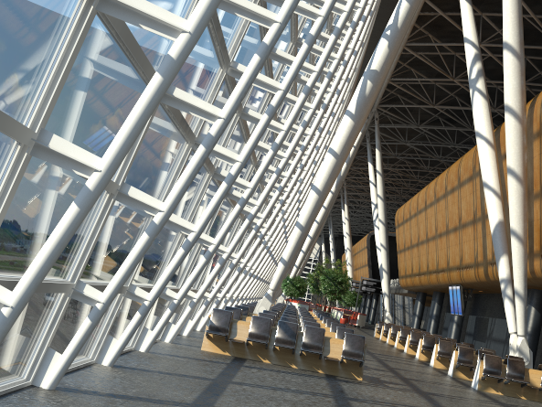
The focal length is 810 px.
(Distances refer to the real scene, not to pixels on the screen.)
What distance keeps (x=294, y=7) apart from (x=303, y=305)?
47455 mm

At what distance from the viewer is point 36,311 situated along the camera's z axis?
7.57 meters

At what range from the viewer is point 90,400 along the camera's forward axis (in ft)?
26.0

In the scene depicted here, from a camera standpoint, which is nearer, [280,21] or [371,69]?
[280,21]

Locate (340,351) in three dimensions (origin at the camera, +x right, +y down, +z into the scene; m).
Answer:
(1.39, 2.95, 15.95)

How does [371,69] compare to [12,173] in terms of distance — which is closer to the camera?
[12,173]

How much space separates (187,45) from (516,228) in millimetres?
18971

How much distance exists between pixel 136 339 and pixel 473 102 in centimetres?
1673

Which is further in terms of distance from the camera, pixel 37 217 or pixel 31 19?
pixel 37 217

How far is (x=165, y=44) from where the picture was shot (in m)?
8.11

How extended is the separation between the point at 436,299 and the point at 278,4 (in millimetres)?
35356

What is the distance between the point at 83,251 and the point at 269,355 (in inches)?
325

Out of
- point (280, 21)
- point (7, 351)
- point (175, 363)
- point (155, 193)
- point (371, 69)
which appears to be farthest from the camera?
point (371, 69)

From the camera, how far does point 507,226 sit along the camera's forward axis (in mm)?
25829

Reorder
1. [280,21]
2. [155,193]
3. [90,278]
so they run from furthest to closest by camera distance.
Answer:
1. [155,193]
2. [90,278]
3. [280,21]

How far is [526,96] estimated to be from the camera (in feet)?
190

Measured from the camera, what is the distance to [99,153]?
7460 mm

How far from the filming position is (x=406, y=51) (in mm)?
49603

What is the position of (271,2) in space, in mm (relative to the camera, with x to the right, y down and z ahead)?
(2, -2711, 11321)

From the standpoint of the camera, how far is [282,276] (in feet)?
77.7

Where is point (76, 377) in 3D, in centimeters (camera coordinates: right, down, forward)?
(-230, 204, 926)

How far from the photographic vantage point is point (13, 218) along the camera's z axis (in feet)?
19.9

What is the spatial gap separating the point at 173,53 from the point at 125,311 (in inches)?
272
